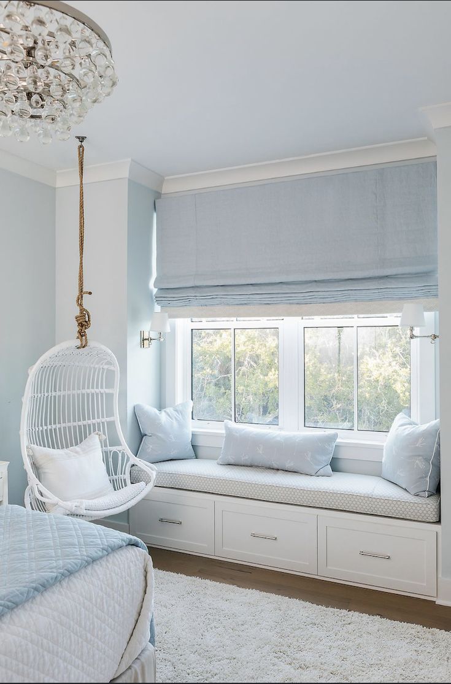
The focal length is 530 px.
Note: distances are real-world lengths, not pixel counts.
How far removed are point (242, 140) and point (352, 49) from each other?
3.77ft

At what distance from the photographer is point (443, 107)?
2865mm

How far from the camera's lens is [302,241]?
3703mm

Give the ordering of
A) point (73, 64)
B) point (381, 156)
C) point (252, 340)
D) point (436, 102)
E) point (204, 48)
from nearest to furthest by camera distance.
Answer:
point (73, 64) → point (204, 48) → point (436, 102) → point (381, 156) → point (252, 340)

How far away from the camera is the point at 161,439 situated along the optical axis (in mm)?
3928

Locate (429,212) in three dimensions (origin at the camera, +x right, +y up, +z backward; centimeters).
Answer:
(127, 81, -333)

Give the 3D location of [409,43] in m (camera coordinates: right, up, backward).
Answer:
(0.77, 1.26, -2.25)

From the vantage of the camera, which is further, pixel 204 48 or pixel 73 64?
pixel 204 48

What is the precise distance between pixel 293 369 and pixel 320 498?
103 centimetres

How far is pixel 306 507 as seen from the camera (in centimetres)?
329

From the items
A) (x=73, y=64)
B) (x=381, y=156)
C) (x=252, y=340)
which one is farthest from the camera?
(x=252, y=340)

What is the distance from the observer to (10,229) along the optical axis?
3676 millimetres

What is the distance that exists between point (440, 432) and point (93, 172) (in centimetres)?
296

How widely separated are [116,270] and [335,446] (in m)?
2.00

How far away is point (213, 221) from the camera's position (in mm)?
4012

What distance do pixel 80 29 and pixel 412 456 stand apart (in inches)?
107

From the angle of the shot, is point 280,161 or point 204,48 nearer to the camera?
point 204,48

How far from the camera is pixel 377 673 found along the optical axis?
2066 mm

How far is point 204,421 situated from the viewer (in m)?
4.27

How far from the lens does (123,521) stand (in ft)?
12.7

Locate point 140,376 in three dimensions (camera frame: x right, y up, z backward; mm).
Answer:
(-645, -264, -4039)

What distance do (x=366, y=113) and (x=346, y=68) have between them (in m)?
0.54
